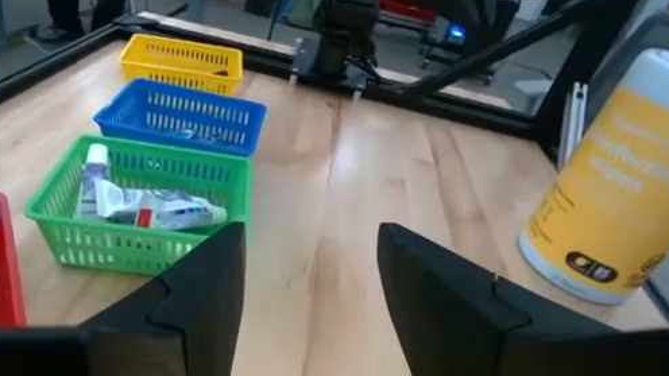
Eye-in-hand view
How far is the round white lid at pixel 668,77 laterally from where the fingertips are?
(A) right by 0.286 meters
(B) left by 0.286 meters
(A) right by 0.286 meters
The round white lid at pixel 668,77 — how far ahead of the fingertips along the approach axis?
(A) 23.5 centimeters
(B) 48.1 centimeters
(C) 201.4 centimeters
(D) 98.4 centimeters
(A) 23.5 centimeters
